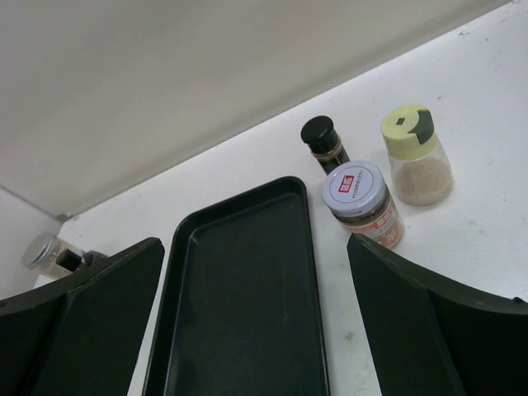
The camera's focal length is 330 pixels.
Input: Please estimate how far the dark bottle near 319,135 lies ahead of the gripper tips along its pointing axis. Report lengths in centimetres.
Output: 21.4 centimetres.
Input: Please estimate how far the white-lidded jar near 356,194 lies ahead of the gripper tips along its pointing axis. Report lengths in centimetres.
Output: 12.1 centimetres.
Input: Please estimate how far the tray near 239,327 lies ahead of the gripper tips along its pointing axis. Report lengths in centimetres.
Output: 5.7 centimetres.
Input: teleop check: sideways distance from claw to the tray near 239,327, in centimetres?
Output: Left: 2.7 centimetres.
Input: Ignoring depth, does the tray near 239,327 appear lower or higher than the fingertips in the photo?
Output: Lower.
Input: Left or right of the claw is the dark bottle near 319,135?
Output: Right.
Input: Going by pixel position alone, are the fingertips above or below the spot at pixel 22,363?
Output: Above.
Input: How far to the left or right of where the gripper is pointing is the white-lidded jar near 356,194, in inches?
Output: Right: 3.6 inches.
